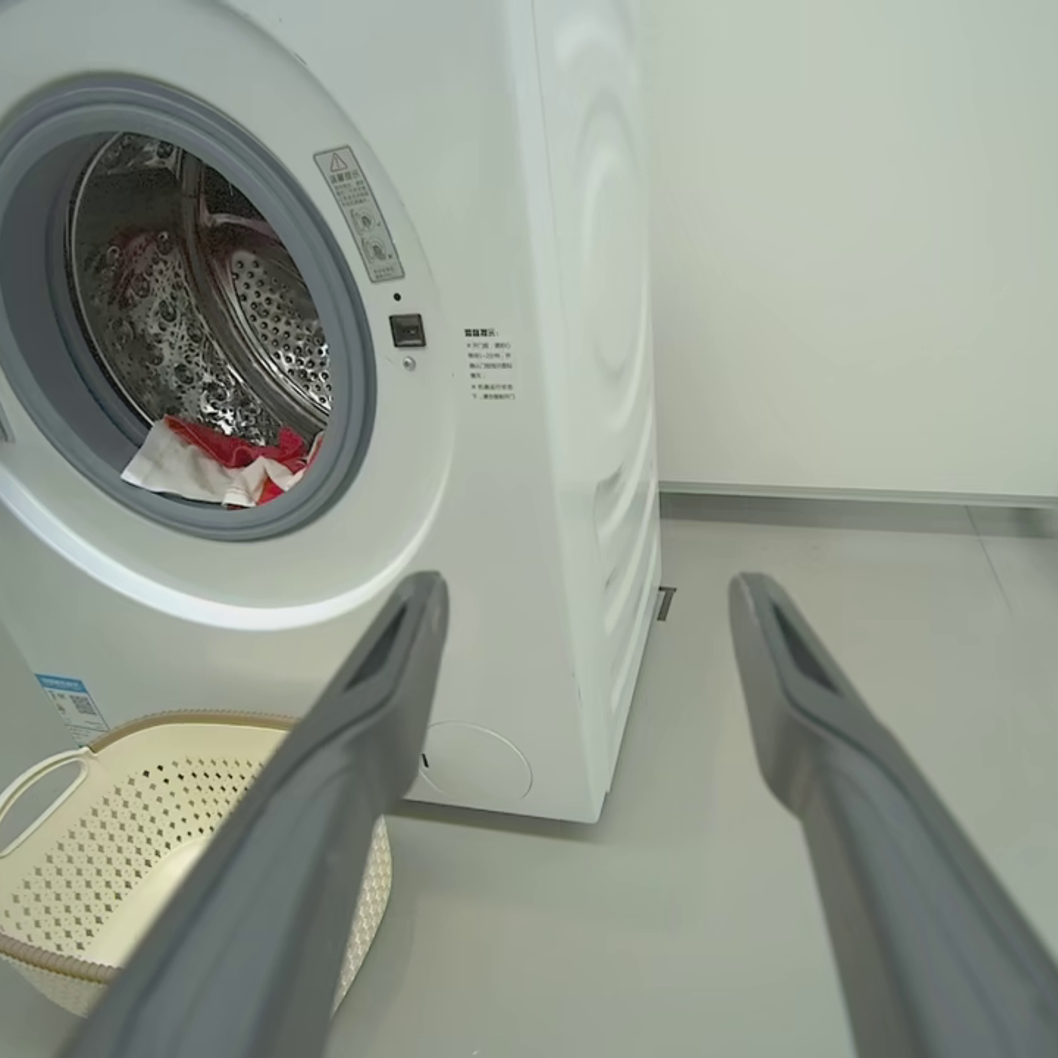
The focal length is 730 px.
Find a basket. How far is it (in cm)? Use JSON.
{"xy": [60, 894], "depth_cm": 57.1}
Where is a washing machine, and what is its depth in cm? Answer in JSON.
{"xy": [366, 240], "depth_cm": 44.1}
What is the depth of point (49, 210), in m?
0.542
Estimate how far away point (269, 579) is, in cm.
60.2
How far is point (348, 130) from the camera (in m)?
0.408
